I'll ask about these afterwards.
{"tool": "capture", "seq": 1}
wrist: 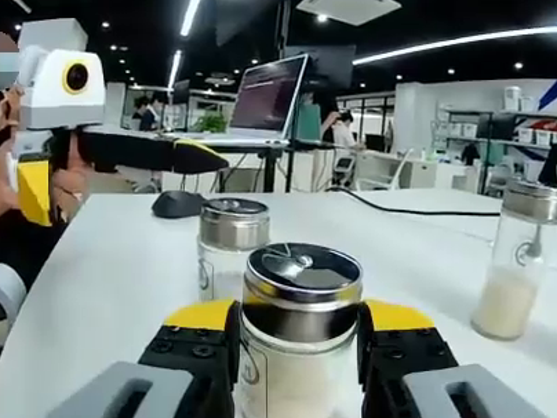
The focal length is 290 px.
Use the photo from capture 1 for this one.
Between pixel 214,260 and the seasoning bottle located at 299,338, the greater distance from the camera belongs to pixel 214,260.
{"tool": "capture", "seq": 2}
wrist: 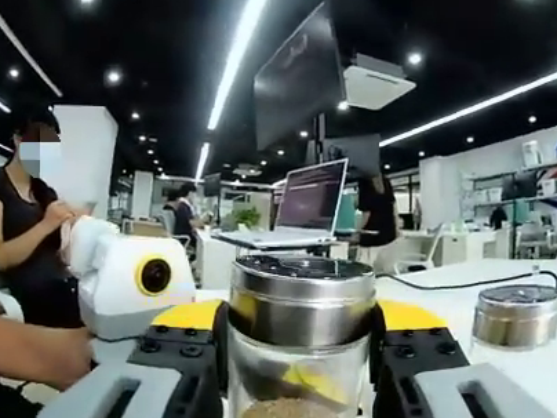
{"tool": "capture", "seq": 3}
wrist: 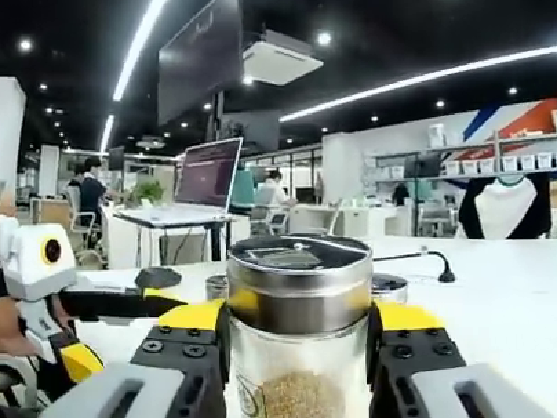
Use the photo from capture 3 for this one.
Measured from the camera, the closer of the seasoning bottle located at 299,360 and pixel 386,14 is the seasoning bottle located at 299,360.
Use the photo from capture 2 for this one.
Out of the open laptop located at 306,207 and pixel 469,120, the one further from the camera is pixel 469,120.
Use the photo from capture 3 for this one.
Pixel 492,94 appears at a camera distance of 390 cm.
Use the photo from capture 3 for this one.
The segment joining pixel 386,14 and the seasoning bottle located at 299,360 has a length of 354 cm.
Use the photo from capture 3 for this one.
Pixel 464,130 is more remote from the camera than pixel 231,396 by 419 cm.
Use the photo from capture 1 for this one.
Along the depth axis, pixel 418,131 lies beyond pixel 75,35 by 146 cm.
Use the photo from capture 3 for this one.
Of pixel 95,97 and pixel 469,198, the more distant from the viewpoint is pixel 95,97.
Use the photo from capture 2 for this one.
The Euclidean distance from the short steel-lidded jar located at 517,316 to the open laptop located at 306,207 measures 86 cm.
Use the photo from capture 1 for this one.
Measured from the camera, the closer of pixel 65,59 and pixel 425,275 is pixel 65,59.
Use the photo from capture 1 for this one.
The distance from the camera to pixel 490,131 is 279 cm.
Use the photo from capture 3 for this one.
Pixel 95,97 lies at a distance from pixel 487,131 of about 724 cm.
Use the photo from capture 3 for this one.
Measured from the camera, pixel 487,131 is 404 cm away.
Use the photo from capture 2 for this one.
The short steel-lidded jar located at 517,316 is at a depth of 10 cm.
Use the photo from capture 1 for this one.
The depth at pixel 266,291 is 9 cm.
